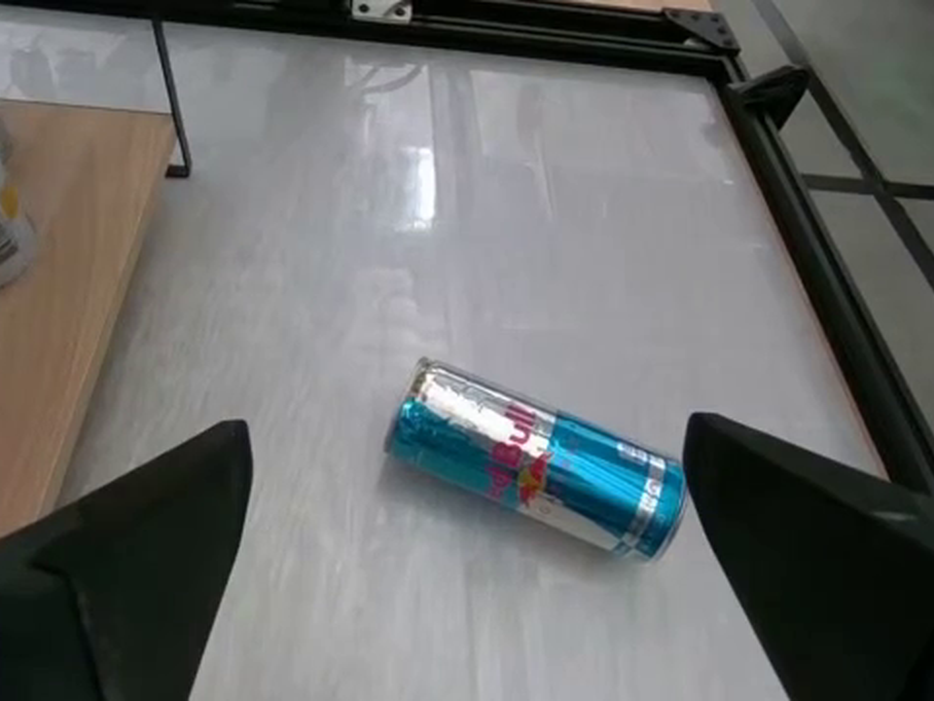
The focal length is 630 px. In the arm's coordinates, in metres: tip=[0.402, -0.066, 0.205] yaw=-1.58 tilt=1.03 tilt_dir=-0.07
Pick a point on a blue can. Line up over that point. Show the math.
Blue can: at (539, 464)
Spot straight below the gripper: (379, 688)
Error right in the image ≈ 0.066 m
Error up in the image ≈ 0.085 m
Image right, in the arm's axes = (cos(yaw), sin(yaw)) = (cos(-1.58), sin(-1.58)) = (-0.009, -1.000)
Image up, in the arm's axes = (-sin(yaw), cos(yaw)) = (1.000, -0.009)
Move = error right × image right + error up × image up = 0.066 × (-0.009, -1.000) + 0.085 × (1.000, -0.009) = (0.084, -0.067) m
Target = tip + move = (0.402, -0.066) + (0.084, -0.067) = (0.486, -0.133) m
Distance to move = √(0.084² + (-0.067)²) = 0.107 m
Lined up before moving (within 0.02 m)? 0.107 ≥ 0.02, so no
